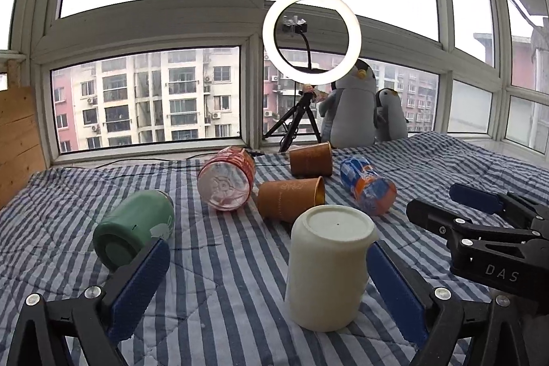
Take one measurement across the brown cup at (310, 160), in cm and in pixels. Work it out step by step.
Physical size ≈ 8.3 cm
Opposite edges: (290, 163), (332, 158)
Apparent size = √((332 − 290)² + (163 − 158)²) = 42 px
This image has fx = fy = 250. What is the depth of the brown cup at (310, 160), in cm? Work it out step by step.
Depth = focal length × physical size ÷ apparent size = 250 × 8.3 ÷ 42 = 49.4 cm
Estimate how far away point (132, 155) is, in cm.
63.1
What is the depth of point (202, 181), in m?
0.355
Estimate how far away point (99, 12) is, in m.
0.459
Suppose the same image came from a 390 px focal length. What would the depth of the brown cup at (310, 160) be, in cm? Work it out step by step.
Depth = focal length × physical size ÷ apparent size = 390 × 8.3 ÷ 42 = 77.1 cm
